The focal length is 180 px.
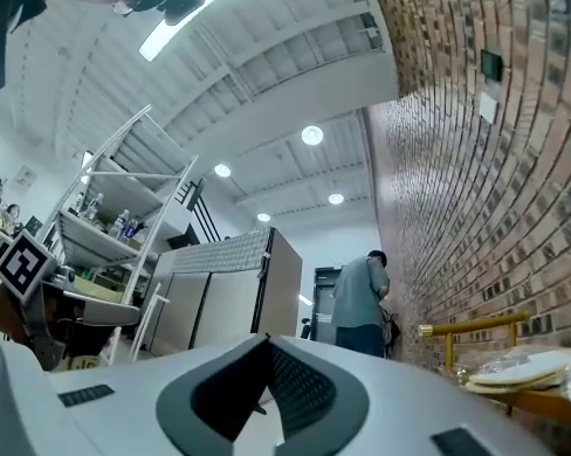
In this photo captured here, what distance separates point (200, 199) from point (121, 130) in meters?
3.91

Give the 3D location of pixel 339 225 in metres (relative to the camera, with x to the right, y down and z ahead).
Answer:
(2.048, -0.128, 6.571)

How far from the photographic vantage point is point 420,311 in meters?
1.49

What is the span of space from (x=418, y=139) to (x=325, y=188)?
5.24 metres

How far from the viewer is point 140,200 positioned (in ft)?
3.48

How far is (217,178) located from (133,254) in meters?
5.92

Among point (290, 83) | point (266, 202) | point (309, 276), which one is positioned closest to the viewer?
point (290, 83)

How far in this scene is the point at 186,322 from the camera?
1738mm

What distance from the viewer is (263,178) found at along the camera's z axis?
20.546 feet

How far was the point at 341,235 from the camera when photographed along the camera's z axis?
6.33 m

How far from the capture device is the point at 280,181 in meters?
6.39

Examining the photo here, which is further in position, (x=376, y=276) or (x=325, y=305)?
(x=325, y=305)

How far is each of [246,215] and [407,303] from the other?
653.1 centimetres

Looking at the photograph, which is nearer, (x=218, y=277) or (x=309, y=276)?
(x=218, y=277)

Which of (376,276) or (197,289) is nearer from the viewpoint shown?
(376,276)

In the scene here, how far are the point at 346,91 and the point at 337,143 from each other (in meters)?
3.99

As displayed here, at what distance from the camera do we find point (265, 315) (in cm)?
144.7

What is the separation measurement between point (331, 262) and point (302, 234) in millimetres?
1699

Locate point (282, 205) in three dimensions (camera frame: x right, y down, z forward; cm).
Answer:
(-11.7, -93.9, 723.3)

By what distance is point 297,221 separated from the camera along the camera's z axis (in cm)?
744.6

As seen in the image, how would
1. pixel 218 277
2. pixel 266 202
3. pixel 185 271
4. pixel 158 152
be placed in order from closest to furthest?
pixel 158 152 < pixel 218 277 < pixel 185 271 < pixel 266 202

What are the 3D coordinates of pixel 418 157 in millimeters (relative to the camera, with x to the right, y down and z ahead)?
(1084, -594, 1246)

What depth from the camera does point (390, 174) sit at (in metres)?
2.54
